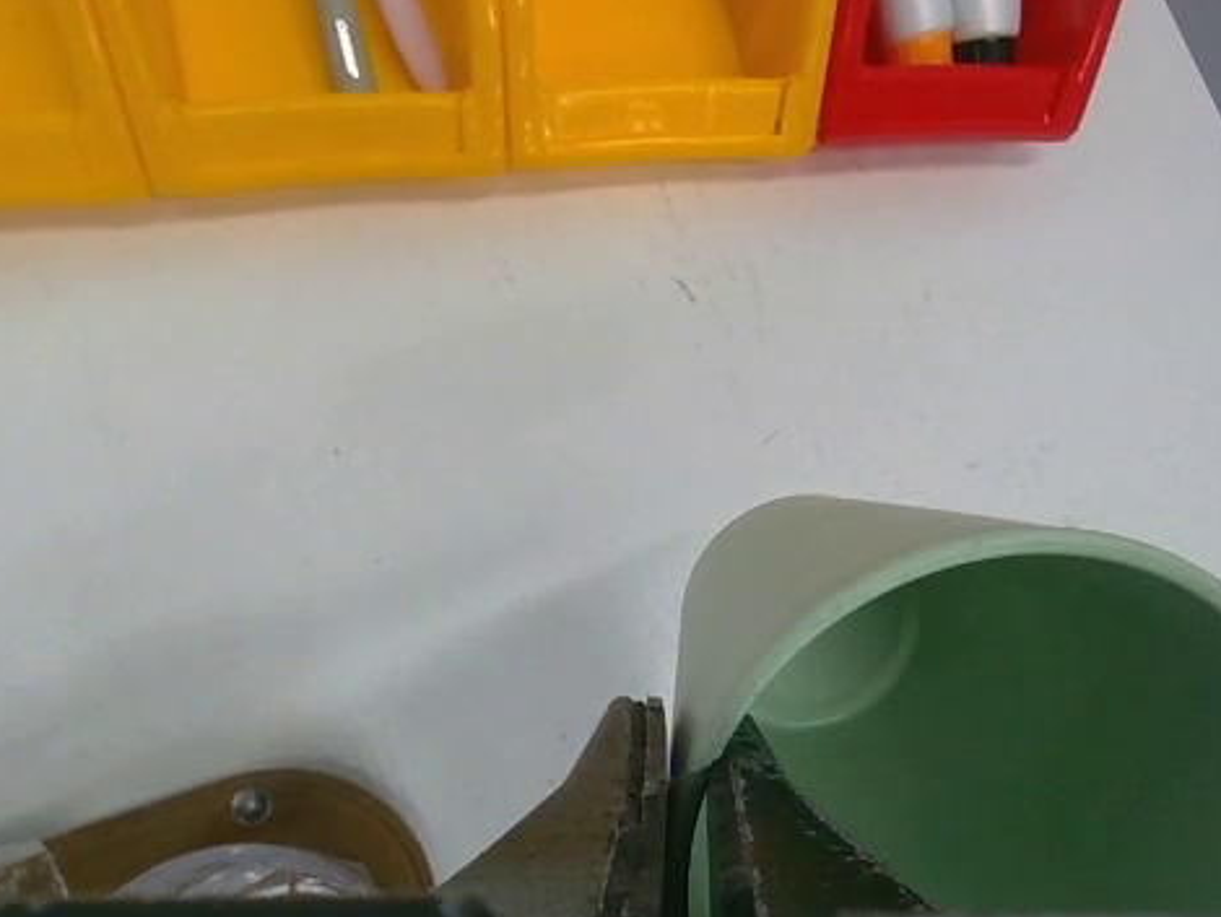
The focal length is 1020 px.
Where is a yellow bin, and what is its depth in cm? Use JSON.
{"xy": [723, 27], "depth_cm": 42.4}
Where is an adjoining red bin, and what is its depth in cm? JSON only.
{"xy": [1030, 100], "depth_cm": 41.4}
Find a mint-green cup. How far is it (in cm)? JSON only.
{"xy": [1045, 720], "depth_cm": 18.2}
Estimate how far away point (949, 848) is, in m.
0.192
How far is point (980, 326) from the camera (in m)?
0.439
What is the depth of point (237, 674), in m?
0.350
